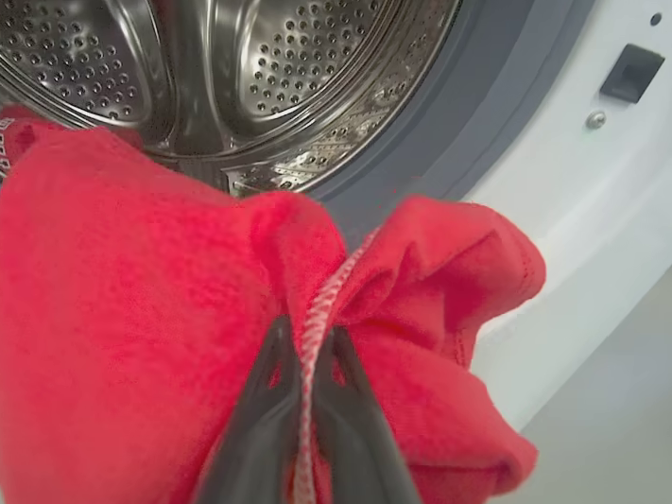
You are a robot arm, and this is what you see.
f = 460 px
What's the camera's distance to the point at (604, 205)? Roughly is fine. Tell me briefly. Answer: The estimated depth of the point at (604, 205) from the camera is 10 inches.
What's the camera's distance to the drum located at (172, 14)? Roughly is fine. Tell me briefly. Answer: The estimated depth of the drum located at (172, 14) from the camera is 18 inches.
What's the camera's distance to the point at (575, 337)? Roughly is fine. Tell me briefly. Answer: The estimated depth of the point at (575, 337) from the camera is 12 inches.
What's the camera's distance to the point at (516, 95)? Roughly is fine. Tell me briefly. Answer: The estimated depth of the point at (516, 95) from the camera is 8 inches.
